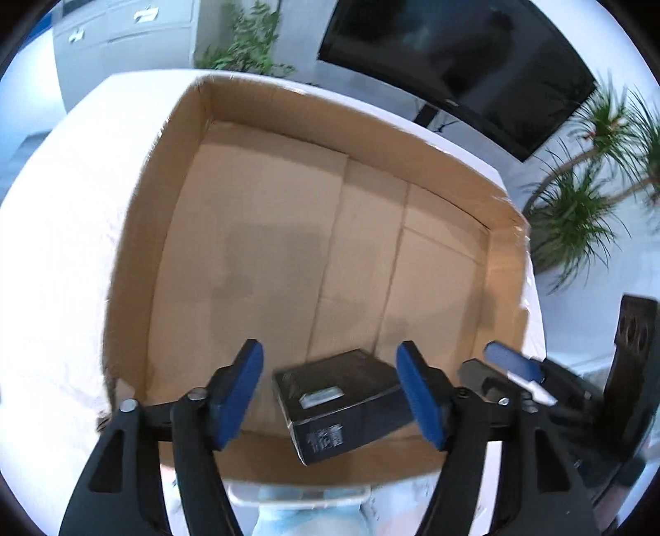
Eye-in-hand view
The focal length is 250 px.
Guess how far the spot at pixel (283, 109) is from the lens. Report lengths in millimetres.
217 mm
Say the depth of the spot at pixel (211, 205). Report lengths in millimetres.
224 mm
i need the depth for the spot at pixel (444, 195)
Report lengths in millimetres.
321 mm
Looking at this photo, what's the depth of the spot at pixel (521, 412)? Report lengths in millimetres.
72 mm
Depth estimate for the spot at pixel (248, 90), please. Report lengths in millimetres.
185 mm
